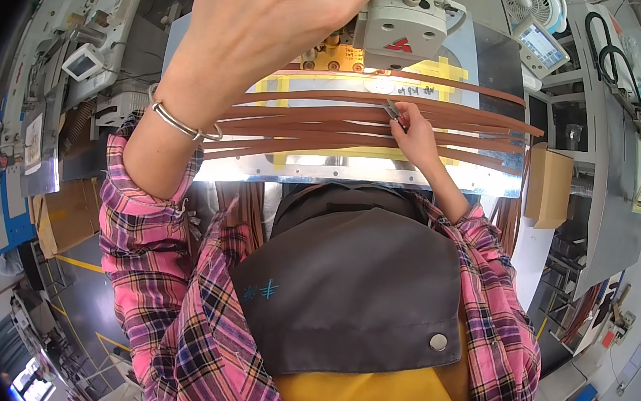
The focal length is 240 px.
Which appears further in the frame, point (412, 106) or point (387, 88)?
point (387, 88)

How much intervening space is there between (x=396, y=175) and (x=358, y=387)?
416mm

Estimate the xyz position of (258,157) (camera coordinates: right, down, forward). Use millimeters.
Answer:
(-128, -88, 488)

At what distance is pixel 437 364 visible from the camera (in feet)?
0.469

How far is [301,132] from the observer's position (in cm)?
46.8

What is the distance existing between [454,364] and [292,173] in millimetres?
429

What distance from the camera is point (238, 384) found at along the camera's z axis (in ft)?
0.442

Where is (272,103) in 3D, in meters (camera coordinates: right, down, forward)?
(-0.100, -0.199, 0.464)

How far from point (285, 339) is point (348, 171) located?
37.0 centimetres

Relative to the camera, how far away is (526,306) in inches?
36.46

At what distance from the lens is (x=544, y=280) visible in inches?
56.66

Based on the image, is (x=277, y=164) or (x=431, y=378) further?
(x=277, y=164)

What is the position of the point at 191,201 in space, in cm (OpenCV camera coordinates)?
(-44.2, 0.1, 75.0)

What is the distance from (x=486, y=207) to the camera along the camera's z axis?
839mm

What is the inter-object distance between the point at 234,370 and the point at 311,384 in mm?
60

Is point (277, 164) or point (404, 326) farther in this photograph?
point (277, 164)

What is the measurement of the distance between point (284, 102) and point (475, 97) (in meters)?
0.430

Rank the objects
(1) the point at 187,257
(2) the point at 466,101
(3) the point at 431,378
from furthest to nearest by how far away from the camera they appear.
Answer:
(2) the point at 466,101, (1) the point at 187,257, (3) the point at 431,378

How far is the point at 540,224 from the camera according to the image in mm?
762

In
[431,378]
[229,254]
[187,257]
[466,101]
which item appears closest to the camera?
[431,378]

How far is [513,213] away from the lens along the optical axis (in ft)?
2.693

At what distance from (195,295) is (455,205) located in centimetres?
37.7

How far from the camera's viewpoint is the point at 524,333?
16.0 cm
